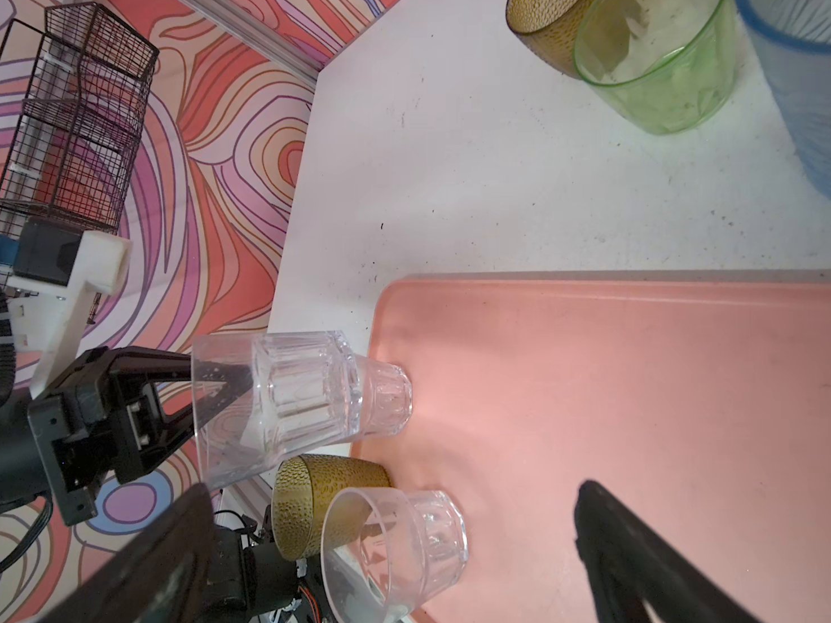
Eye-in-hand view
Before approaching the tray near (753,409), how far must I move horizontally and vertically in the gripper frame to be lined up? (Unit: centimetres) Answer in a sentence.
You'd move 18.9 cm right and 5.1 cm down.

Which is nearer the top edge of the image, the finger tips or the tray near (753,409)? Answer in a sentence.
The tray near (753,409) is closer to the top edge than the finger tips.

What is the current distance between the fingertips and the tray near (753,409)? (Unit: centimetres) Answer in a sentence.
It measures 21.3 cm.

